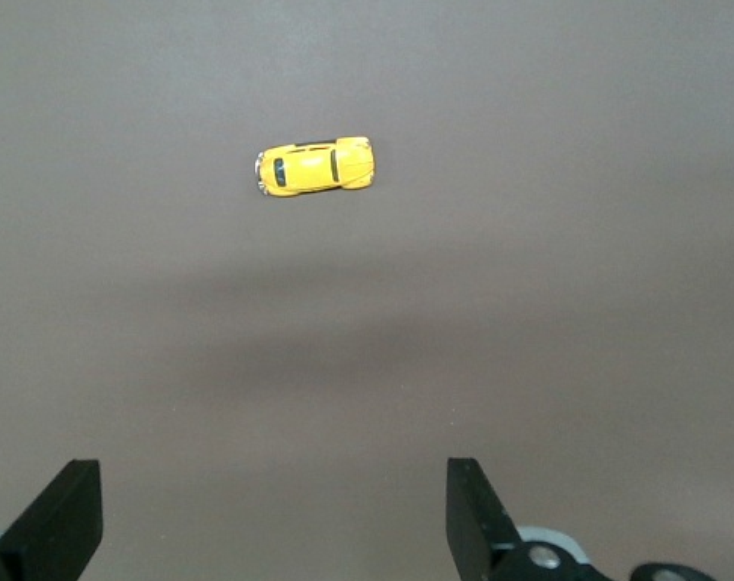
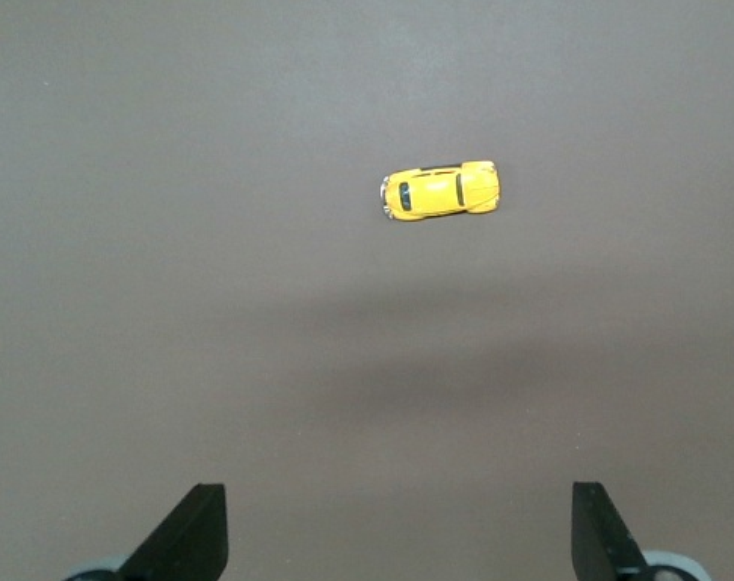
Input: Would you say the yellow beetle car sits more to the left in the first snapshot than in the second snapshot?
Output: Yes.
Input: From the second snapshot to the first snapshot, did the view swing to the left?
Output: No.
